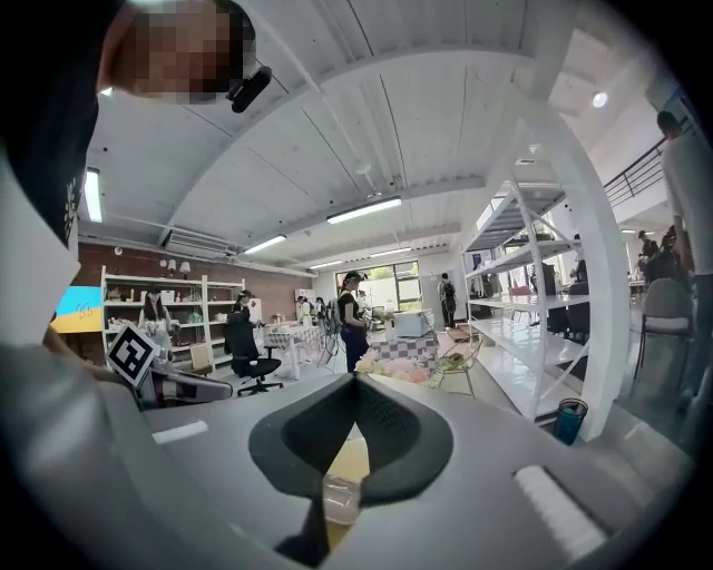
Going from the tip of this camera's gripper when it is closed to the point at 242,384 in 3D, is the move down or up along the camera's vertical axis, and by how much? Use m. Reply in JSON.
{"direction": "down", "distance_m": 1.442}

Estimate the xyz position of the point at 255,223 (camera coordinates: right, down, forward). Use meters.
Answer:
(-1.926, -1.290, 2.821)

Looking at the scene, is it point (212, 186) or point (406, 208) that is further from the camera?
point (406, 208)

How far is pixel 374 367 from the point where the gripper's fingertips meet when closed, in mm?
236

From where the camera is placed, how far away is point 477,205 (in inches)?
98.34

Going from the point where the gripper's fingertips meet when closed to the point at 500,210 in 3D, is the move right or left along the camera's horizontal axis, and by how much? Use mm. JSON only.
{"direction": "right", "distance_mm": 1274}

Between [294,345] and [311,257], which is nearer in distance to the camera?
[294,345]

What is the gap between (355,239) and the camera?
434.2 centimetres

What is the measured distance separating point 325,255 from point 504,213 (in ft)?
13.700

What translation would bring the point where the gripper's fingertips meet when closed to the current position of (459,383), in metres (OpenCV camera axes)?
(1.305, 1.119, 1.644)

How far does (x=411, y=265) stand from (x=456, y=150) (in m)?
3.242

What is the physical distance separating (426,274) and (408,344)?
371.2 cm

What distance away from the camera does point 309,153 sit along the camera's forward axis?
1.555m

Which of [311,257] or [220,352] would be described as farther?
[311,257]

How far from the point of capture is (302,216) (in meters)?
2.910

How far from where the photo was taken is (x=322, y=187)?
2199mm

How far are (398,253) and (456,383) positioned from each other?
3.596 m

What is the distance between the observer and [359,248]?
14.698 ft

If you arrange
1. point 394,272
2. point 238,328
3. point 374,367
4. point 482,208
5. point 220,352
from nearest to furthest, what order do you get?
point 374,367, point 238,328, point 482,208, point 220,352, point 394,272

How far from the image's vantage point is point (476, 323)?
91.73 inches

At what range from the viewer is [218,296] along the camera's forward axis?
3.468m

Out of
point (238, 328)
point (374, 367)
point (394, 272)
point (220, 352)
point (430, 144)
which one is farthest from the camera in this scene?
point (394, 272)

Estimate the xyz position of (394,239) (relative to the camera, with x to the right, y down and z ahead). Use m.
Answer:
(1.012, -1.309, 4.197)

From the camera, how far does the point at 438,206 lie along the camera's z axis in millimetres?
2896

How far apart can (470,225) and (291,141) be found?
12.378 feet

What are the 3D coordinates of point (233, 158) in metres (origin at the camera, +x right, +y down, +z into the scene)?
(-1.378, -1.483, 1.345)

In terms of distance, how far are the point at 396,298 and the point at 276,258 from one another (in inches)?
145.44
